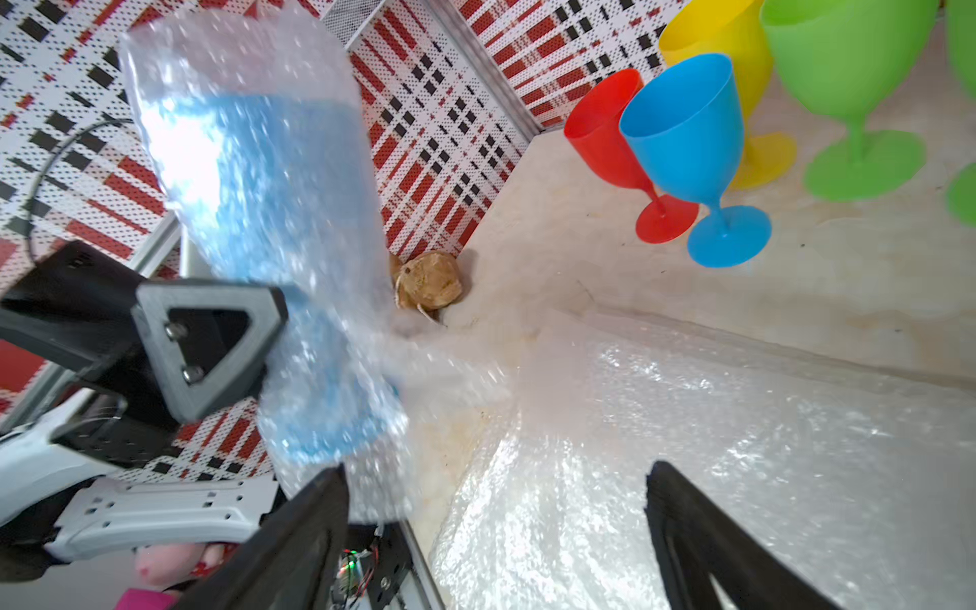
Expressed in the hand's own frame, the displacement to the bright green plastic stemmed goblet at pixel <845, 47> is 223mm right, 125mm up and 200mm forward.
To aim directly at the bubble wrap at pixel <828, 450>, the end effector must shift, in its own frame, down.
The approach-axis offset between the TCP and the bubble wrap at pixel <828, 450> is 100mm.
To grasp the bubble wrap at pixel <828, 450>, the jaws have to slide right.
